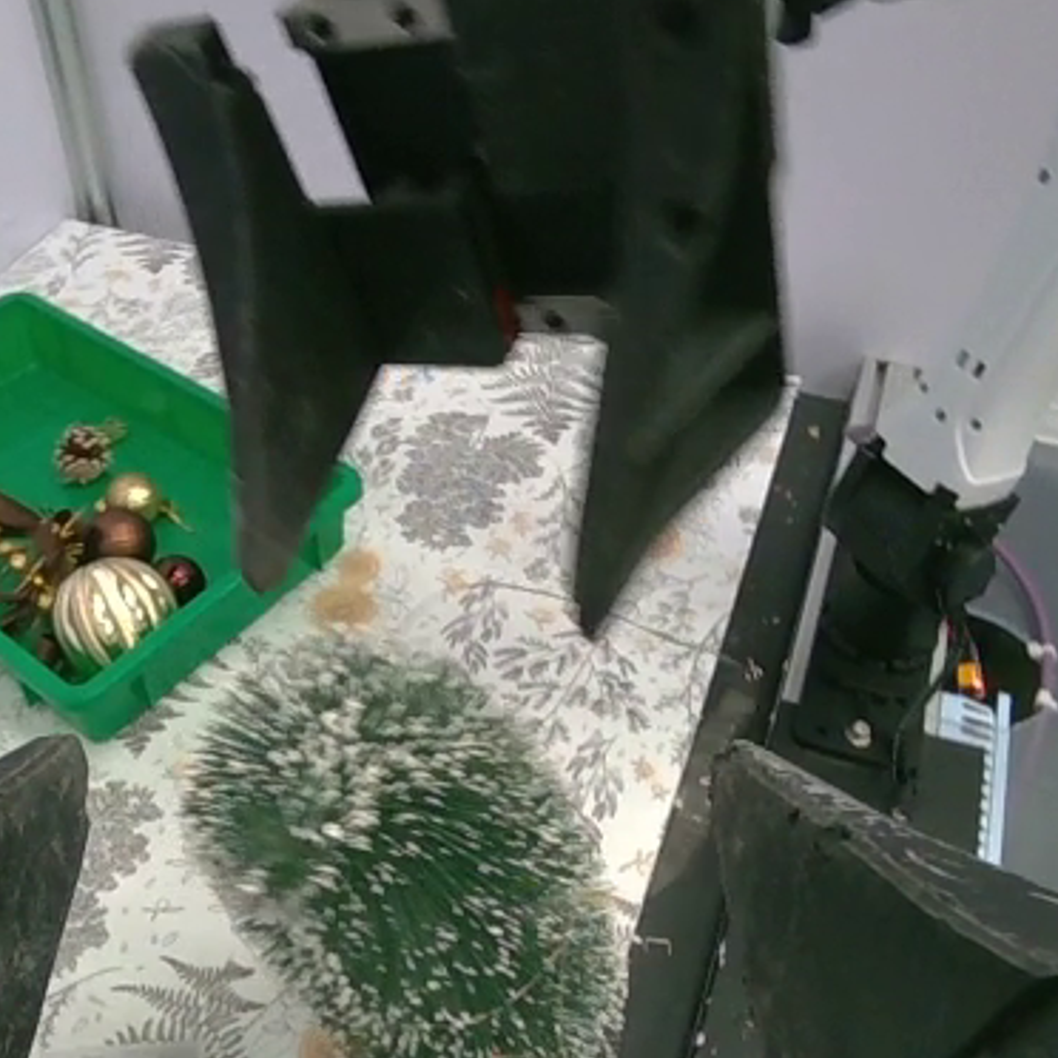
Input: If an object sitting exactly at the photo's centre swapped places with the gold bauble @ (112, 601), which way would that object move, right or left?
(A) right (B) left
Output: (B)
Input: If you guide a person facing the camera toward the tray @ (18, 371) by clock directions, with 12 straight ahead, is it closer to 9 o'clock or 3 o'clock?
(A) 3 o'clock (B) 9 o'clock
Output: (A)
